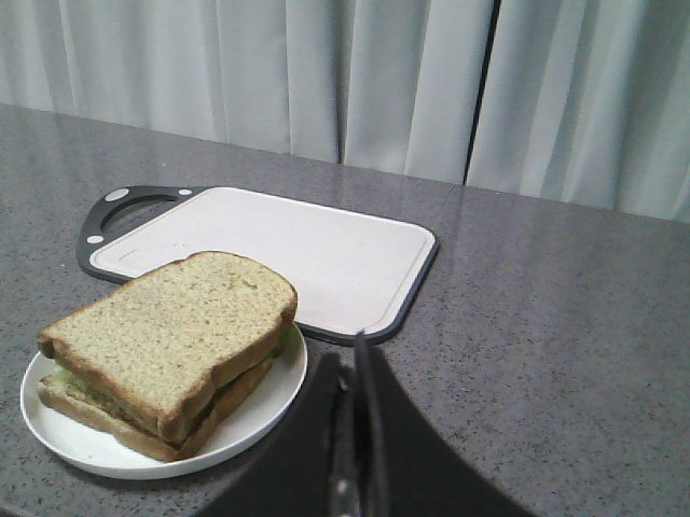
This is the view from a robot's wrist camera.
- What's the spatial distance between pixel 157,418 and pixel 662,334 in cm? Round it.
- 42 centimeters
- Distance, pixel 249,77 to pixel 665,458 in cm? Round it.
- 71 centimeters
- what is distance of pixel 665,458 to the camera
(in cm) Round it.
- 34 centimeters
- what depth is pixel 157,418 at
(in cm) Round it.
- 29 centimeters
